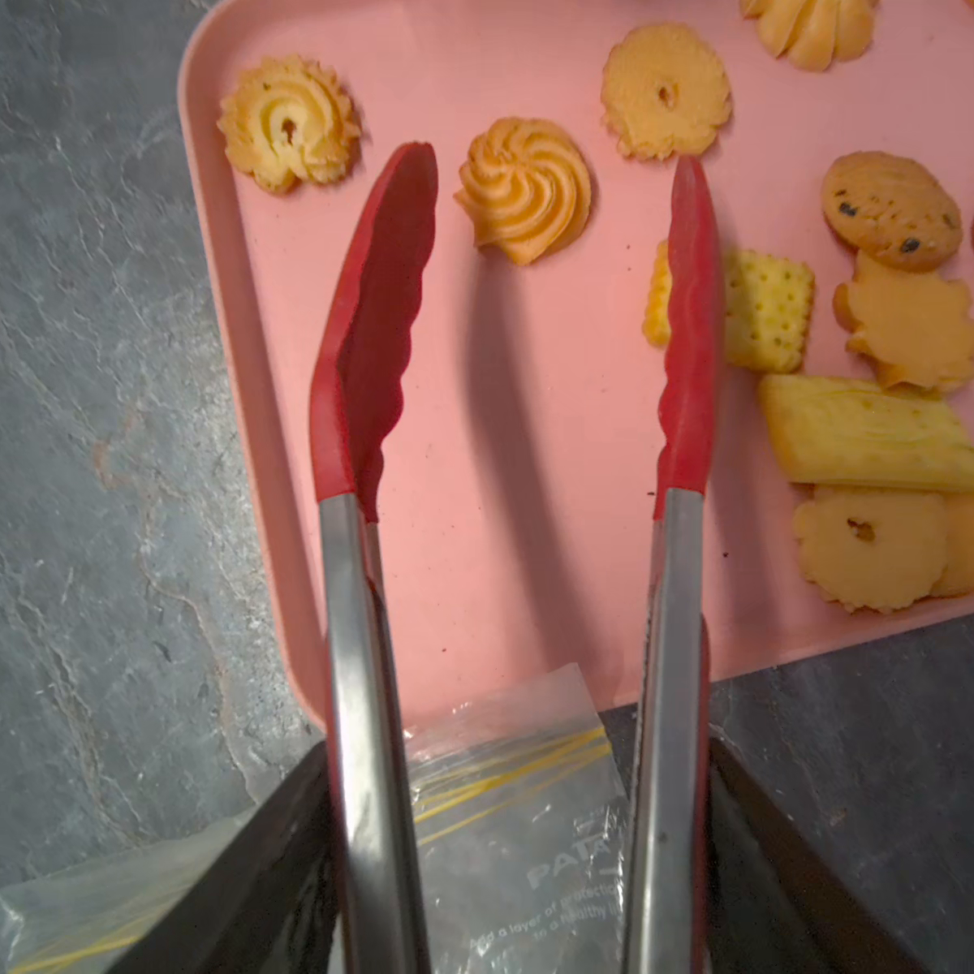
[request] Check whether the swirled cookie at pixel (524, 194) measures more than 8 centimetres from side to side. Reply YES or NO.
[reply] NO.
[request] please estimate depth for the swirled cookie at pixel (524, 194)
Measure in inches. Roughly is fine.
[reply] Roughly 6 inches.
